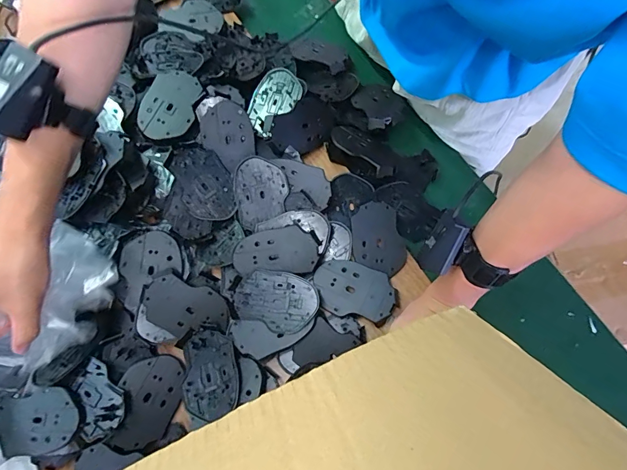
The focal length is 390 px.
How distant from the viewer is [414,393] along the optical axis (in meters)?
0.217

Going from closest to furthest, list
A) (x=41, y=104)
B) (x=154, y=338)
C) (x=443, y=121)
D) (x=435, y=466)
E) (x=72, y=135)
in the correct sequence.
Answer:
1. (x=435, y=466)
2. (x=41, y=104)
3. (x=72, y=135)
4. (x=154, y=338)
5. (x=443, y=121)

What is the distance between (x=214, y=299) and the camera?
1.711 feet

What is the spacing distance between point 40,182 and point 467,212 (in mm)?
535

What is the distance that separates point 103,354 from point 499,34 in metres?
0.571

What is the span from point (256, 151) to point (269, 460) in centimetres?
45.6

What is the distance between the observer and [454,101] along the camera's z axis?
0.514 m

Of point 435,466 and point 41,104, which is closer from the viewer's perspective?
point 435,466

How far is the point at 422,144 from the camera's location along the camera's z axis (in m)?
0.626

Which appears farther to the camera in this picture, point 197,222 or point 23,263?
point 197,222

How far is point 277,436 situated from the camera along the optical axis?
223 millimetres

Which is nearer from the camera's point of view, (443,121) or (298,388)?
(298,388)

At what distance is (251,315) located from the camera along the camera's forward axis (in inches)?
20.05

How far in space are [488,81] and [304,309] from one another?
35.2 centimetres

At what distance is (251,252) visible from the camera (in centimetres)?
51.9

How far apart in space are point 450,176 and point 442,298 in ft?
0.746

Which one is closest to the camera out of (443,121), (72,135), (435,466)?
(435,466)

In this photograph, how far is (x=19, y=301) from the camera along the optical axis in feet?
1.206

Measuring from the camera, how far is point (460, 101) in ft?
1.661

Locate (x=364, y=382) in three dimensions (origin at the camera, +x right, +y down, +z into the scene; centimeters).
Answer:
(3.2, 9.1, 23.6)

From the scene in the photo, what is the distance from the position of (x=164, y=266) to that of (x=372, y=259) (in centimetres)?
28.3

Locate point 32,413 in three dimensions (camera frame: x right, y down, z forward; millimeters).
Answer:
(-339, 215, 482)

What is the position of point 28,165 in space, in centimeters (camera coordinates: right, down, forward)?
(-24.3, -6.0, 34.1)
